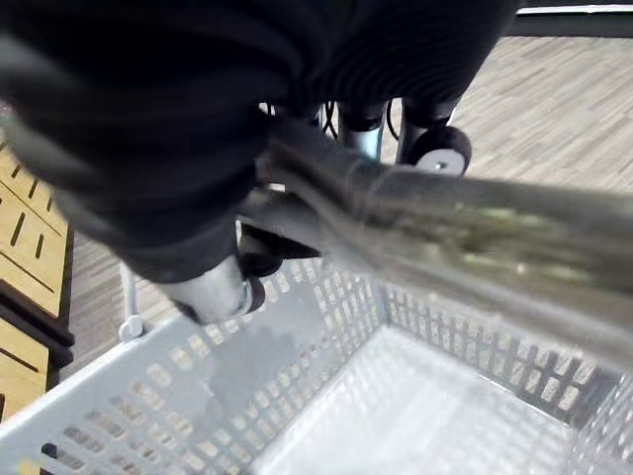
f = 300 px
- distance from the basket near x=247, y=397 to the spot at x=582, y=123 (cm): 131
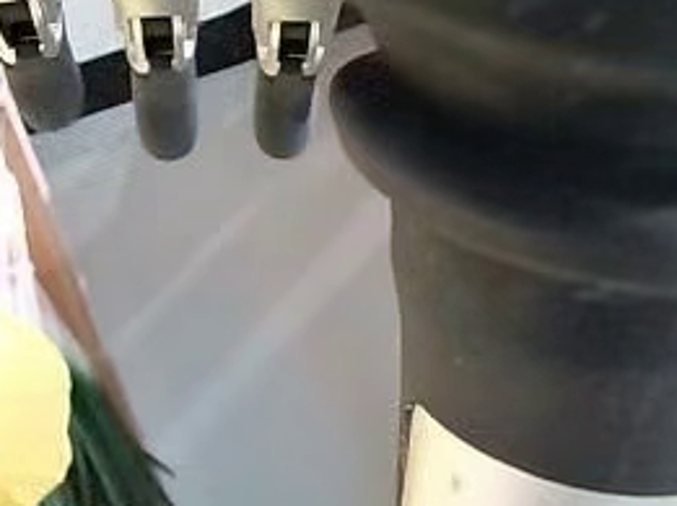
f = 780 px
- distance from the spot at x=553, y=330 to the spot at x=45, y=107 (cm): 13
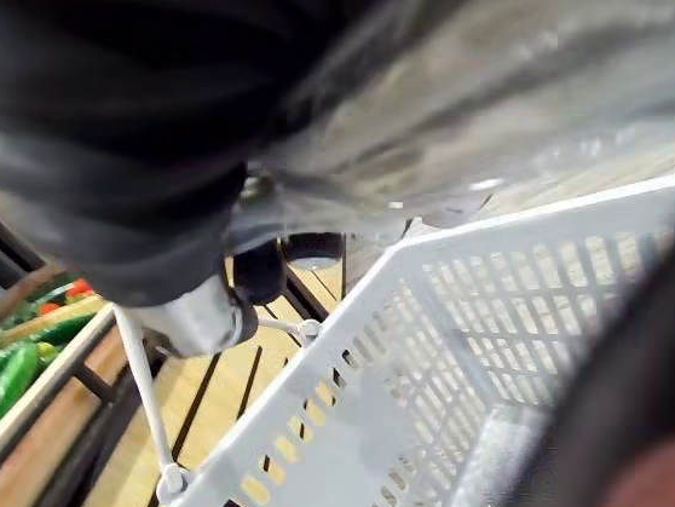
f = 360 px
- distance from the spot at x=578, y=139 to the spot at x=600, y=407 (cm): 12
